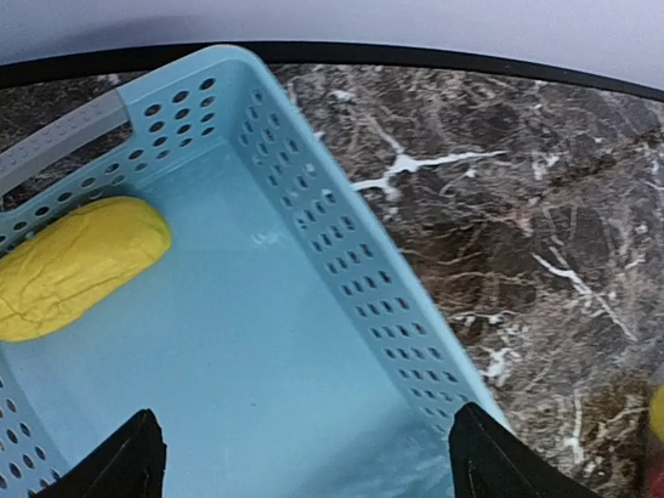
- How far am I from the basket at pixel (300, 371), measured at the fingertips? In cm, please.
- ~14.3 centimeters
